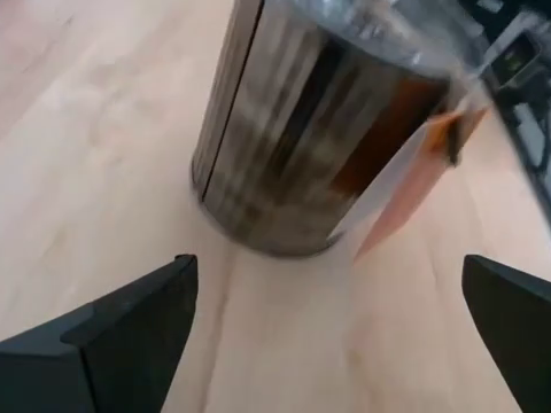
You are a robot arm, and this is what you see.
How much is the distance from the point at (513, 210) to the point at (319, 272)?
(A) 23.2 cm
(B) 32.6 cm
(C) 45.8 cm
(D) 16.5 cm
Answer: D
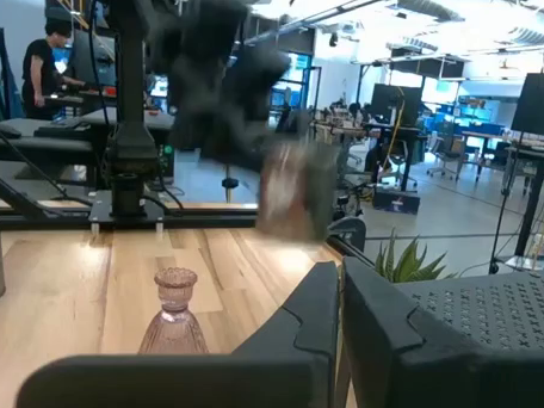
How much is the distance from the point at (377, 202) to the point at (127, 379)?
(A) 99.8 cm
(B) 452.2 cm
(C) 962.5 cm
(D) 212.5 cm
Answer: B
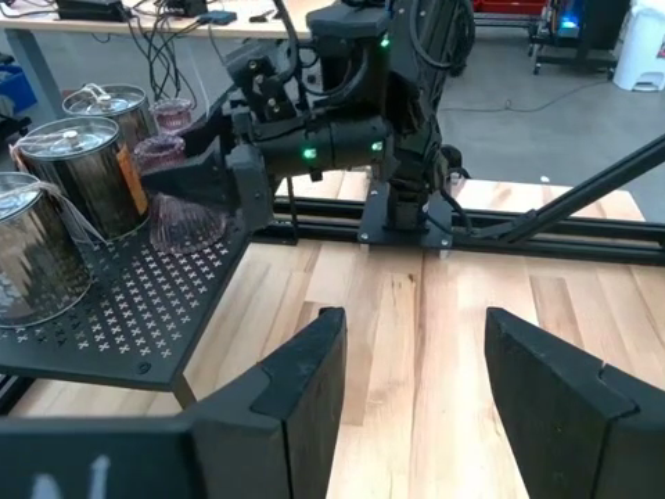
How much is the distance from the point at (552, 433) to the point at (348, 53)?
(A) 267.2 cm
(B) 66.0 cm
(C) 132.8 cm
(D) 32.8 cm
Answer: D
